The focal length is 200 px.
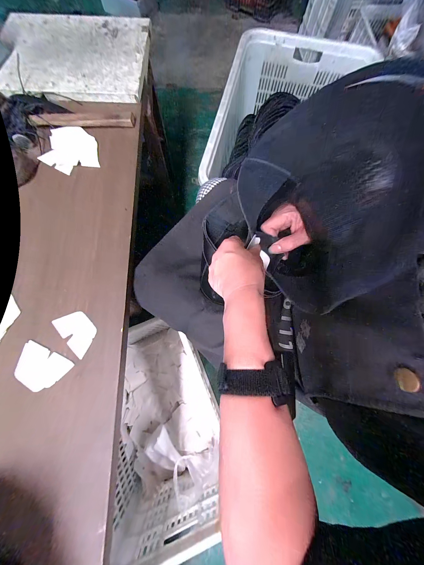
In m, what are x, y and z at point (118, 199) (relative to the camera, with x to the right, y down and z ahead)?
(-0.199, -0.178, 0.422)

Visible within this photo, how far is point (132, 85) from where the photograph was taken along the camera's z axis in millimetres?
483

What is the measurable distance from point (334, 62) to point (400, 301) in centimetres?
107.2

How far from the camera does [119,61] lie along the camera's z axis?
498 mm

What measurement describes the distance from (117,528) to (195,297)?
634 millimetres

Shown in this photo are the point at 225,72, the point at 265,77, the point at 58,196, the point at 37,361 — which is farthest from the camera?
the point at 225,72

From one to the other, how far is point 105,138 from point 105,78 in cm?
16.2

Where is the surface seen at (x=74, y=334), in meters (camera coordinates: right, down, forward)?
(-0.245, 0.092, 0.351)

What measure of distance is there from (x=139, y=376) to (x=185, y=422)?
0.224 metres

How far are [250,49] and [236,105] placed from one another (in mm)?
168

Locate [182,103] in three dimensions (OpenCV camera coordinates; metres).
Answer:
(-0.158, -0.953, 1.052)

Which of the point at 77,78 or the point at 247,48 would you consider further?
the point at 247,48

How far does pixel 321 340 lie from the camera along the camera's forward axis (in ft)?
0.748

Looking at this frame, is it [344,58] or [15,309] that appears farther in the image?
[344,58]

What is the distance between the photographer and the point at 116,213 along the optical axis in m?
0.412

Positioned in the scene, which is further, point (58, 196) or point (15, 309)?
point (58, 196)

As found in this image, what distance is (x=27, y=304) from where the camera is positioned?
36.2 centimetres

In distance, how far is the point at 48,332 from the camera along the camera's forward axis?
1.143 feet

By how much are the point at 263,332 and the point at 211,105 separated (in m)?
1.411

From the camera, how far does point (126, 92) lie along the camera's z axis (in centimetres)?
47.7

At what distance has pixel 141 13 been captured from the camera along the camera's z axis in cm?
133.8

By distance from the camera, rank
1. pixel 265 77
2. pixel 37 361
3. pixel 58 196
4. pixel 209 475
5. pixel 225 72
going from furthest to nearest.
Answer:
pixel 225 72, pixel 265 77, pixel 209 475, pixel 58 196, pixel 37 361

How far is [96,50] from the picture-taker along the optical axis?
508 mm
